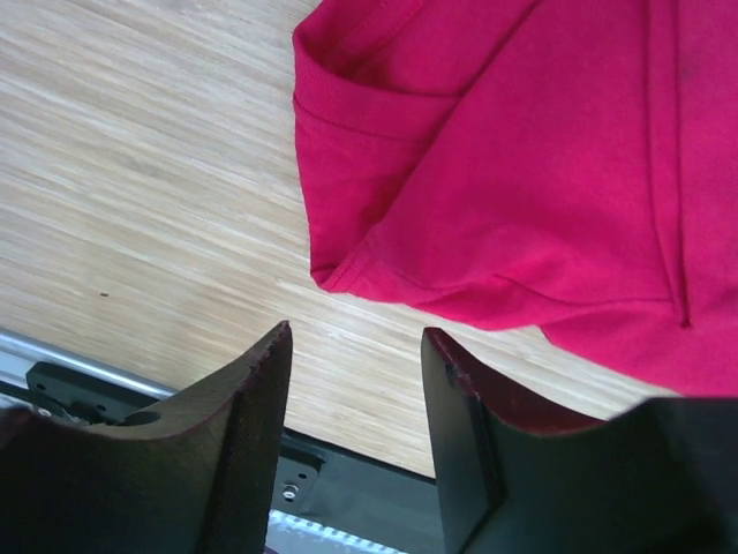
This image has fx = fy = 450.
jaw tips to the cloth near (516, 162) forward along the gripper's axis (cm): 5
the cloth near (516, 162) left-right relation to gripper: right
